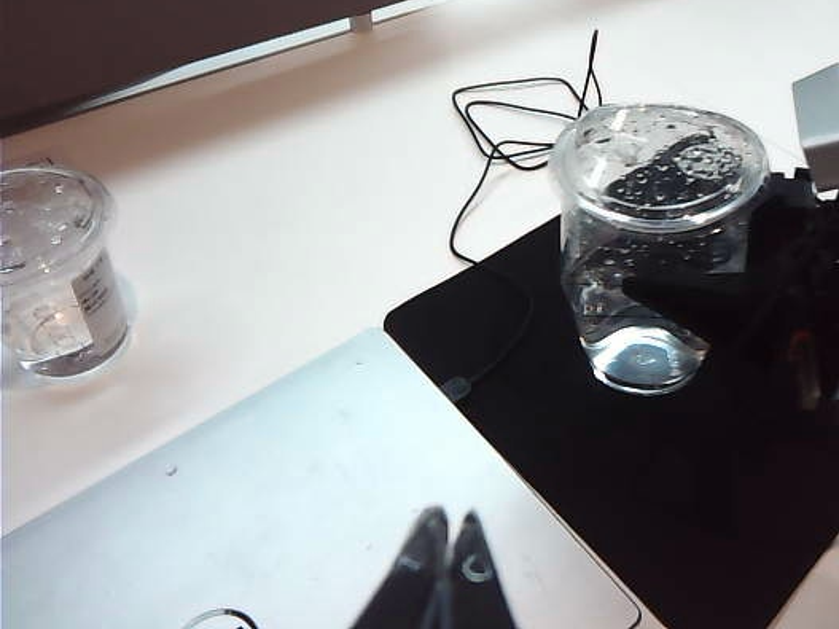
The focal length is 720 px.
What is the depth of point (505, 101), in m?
0.69
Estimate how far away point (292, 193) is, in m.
0.57
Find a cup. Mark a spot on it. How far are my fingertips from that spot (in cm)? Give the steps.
Where the fingertips would meet: at (452, 538), depth ~ 9.5 cm
Cup: at (66, 319), depth ~ 39.9 cm
Forward = object depth - fingertip depth = 39.9 - 9.5 = 30.4 cm
Right of the fingertips ~ -24.2 cm
Down from the fingertips ~ 0.1 cm
Straight-line distance = sqrt(forward**2 + right**2 + down**2) = sqrt(30.4**2 + (-24.2)**2 + 0.1**2) = 38.9 cm
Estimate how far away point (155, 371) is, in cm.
44.7
